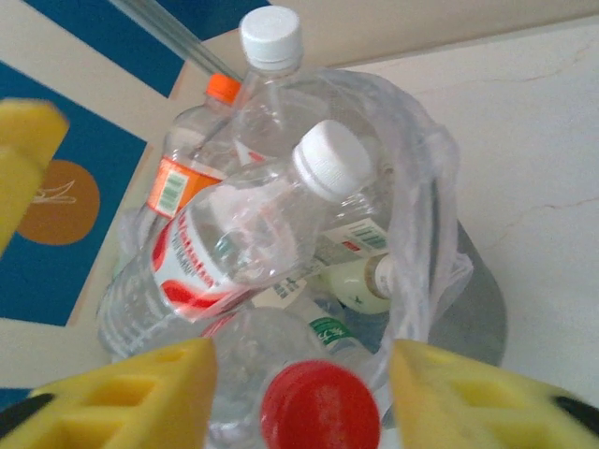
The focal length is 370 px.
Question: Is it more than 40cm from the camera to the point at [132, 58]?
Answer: Yep

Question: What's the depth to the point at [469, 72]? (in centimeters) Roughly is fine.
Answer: 50

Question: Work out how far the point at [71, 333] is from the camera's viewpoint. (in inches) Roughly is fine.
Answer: 29

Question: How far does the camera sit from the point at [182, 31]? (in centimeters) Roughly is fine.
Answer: 78

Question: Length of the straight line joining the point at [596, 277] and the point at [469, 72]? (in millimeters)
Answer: 310

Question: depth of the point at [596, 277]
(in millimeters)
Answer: 339

